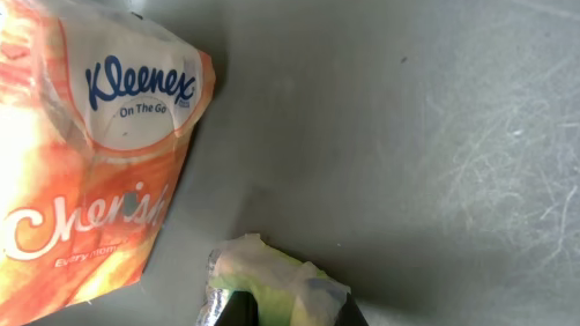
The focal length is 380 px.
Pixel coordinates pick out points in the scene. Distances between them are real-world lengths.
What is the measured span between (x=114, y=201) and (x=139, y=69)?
30 millimetres

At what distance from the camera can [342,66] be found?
0.099 meters

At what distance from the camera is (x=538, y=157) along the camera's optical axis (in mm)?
89

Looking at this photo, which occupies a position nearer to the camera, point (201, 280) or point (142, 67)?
point (142, 67)

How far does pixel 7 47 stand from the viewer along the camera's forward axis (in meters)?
0.063

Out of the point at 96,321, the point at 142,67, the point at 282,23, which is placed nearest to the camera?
the point at 142,67

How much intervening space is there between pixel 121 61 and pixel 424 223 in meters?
0.081

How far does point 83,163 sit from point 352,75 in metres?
0.067

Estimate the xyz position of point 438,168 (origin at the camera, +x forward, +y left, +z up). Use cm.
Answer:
(9.5, -3.8, -0.1)

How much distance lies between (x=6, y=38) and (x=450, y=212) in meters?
0.100

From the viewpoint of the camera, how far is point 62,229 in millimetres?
78

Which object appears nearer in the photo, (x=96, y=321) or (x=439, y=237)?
(x=439, y=237)

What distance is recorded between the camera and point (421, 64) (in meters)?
0.094

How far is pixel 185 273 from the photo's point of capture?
0.387 ft

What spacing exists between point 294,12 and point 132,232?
0.072m

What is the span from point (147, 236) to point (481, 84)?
0.318ft

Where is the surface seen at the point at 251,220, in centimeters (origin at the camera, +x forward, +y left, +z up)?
(11.0, 1.1, -1.7)

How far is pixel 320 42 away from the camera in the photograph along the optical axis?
101 millimetres

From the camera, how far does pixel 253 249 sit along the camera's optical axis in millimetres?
102

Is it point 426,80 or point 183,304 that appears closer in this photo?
point 426,80

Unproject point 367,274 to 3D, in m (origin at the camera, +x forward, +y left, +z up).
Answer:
(0.102, -0.022, -0.031)

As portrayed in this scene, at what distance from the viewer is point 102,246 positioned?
0.090 metres

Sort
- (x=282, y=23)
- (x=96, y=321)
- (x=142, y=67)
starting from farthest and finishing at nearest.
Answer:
(x=96, y=321)
(x=282, y=23)
(x=142, y=67)
